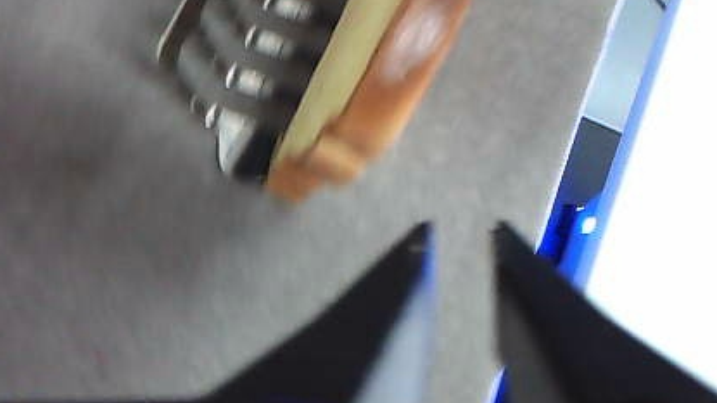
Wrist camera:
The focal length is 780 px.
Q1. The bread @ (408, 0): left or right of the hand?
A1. Left.

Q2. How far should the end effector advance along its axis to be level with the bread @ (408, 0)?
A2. 10.0 centimetres.

